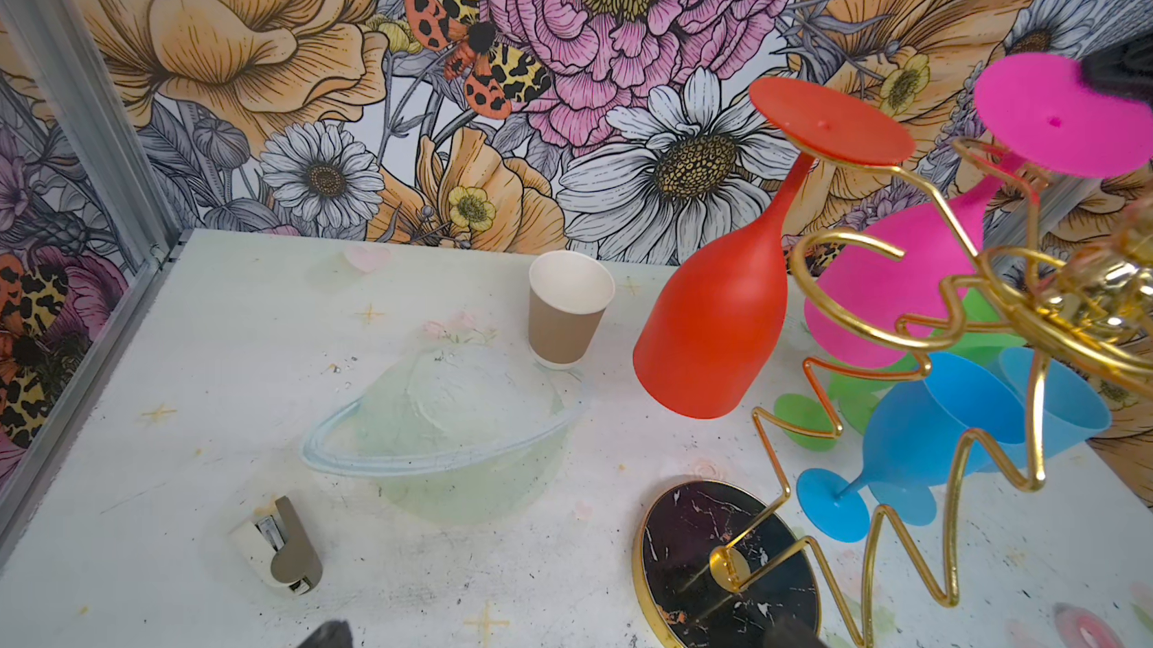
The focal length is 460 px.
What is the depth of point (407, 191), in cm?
56.4
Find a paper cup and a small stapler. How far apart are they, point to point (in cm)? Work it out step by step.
Paper cup: pixel (572, 284), depth ≈ 47.2 cm
Small stapler: pixel (270, 539), depth ≈ 32.7 cm
Gap in the image plane ≈ 29.2 cm
Depth gap = 47.2 - 32.7 = 14.5 cm
Total distance = √(gap in the image plane² + depth gap²) = √(29.2² + 14.5²) = 32.6 cm
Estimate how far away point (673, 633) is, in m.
0.340
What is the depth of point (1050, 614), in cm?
43.7
